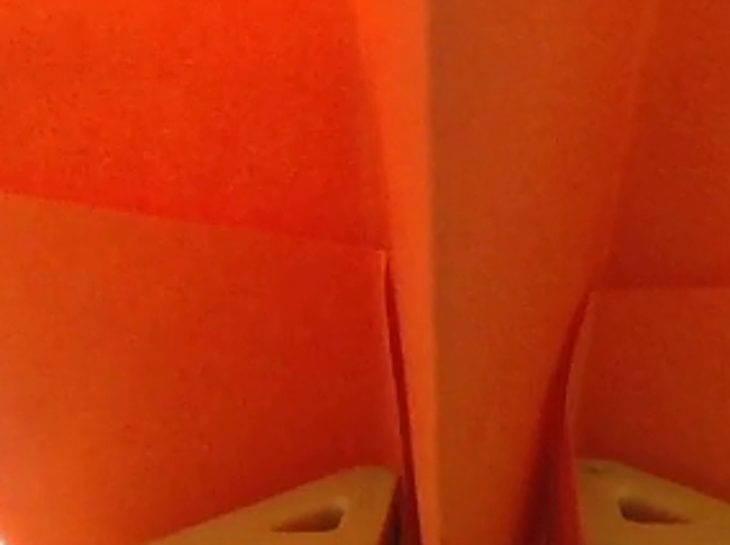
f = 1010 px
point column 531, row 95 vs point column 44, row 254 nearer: Point column 531, row 95.
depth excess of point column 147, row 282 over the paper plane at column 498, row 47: 0.024 m.
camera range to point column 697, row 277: 0.088 m.
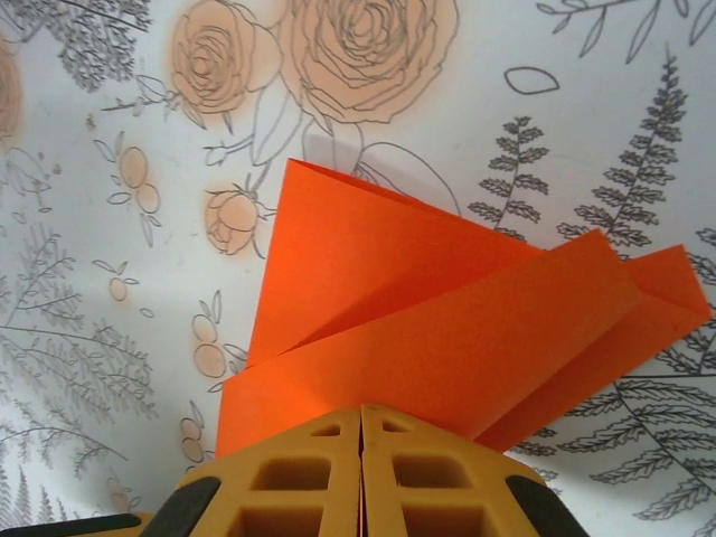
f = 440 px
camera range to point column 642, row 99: 0.070 m.
